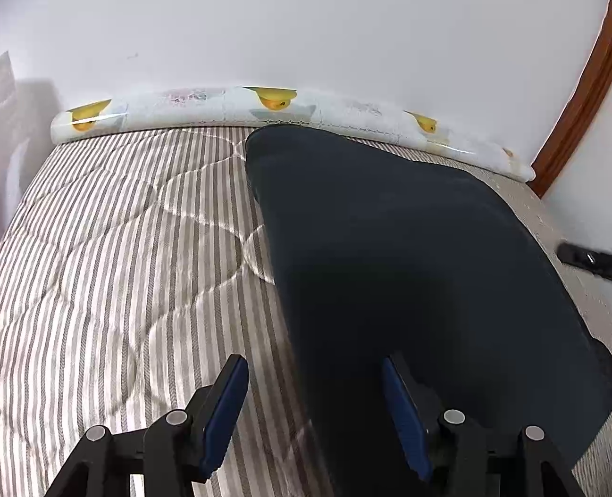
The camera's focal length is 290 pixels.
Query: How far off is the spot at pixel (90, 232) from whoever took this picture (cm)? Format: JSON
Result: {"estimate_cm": 18.7}
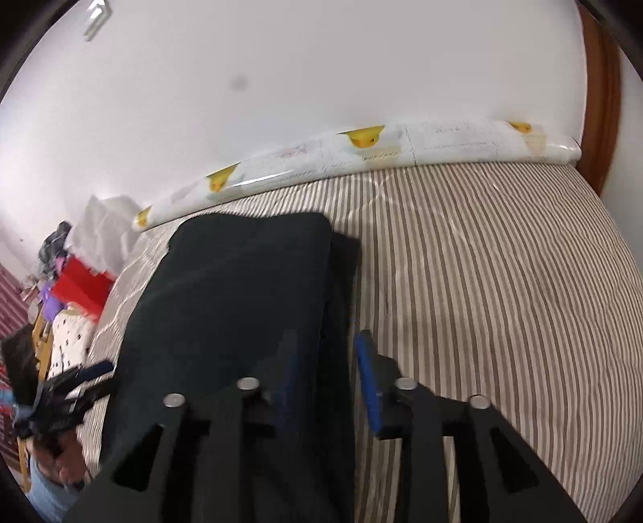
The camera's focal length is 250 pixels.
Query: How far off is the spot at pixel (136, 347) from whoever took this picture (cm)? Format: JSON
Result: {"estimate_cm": 17.7}
